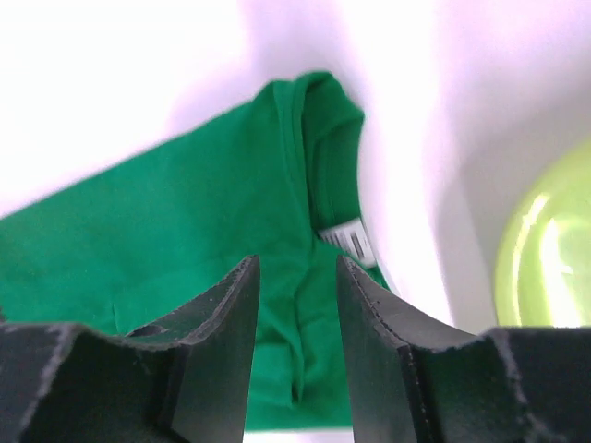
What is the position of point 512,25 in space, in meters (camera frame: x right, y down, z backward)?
(0.116, -0.104, -0.194)

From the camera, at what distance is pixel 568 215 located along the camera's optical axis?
18.8 centimetres

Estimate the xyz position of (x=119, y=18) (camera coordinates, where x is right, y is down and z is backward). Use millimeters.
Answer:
(-132, -150, -271)

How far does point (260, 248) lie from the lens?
252 mm

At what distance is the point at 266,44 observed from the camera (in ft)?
0.774

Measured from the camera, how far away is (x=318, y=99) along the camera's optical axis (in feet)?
0.711

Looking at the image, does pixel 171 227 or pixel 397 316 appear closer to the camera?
pixel 397 316

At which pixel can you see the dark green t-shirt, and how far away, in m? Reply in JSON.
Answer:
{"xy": [185, 231], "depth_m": 0.275}

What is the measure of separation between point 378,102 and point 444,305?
0.134m

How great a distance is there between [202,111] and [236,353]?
202 mm

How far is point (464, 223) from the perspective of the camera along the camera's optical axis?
0.218m

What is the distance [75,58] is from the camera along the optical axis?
0.951 ft

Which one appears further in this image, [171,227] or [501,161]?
[171,227]

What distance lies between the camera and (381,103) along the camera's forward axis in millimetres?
220

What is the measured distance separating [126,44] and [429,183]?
240 mm

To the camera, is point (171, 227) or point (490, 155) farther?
point (171, 227)

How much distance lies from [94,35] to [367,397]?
32.1 centimetres

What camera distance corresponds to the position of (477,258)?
21.9 centimetres
